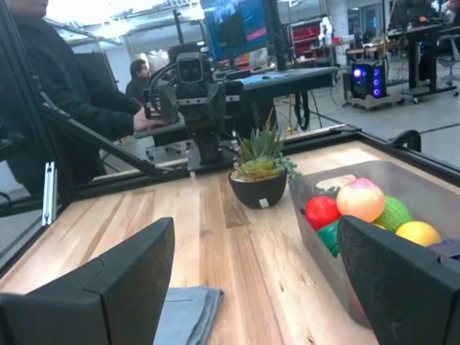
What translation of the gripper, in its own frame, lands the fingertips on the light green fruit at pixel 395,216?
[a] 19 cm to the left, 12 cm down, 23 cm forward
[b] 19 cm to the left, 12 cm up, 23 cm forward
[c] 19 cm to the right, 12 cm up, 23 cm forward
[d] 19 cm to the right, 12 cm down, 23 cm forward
[d]
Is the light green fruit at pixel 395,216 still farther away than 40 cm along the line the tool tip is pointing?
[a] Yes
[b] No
[b]
